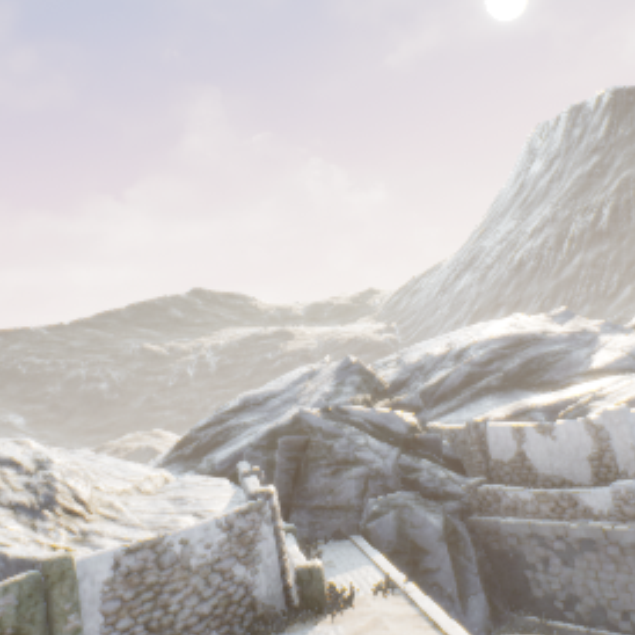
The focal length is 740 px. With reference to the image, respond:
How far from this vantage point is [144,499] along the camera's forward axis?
28.3 meters

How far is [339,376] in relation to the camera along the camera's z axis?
38.4 m

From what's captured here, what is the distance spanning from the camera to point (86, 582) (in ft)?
55.5

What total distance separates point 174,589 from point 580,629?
13.0m

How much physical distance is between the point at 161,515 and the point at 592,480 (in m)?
14.2

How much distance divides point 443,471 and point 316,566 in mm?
10768

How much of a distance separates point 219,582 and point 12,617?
5.08 meters

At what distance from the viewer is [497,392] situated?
3800cm

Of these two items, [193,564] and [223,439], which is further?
[223,439]

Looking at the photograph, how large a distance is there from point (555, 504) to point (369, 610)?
27.9 feet

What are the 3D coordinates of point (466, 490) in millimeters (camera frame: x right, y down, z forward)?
(5423, 6172, 28609)

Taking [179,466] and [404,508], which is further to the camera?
[179,466]

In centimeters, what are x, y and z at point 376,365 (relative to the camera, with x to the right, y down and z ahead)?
(354, 272, 4683)

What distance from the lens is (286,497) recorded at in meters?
30.6

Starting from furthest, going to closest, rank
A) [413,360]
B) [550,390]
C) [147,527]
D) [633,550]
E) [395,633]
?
[413,360], [550,390], [147,527], [633,550], [395,633]

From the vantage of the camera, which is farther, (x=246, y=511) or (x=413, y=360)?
(x=413, y=360)

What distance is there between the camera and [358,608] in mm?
20186

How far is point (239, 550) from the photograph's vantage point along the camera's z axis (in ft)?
64.8

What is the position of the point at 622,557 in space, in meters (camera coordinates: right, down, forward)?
(8.87, 6.86, 23.22)

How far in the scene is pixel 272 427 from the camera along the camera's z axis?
32.6 meters

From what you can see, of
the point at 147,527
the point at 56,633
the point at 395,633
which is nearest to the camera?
the point at 56,633

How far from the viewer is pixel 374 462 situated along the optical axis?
29.3 metres

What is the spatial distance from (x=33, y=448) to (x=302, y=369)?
53.5 ft
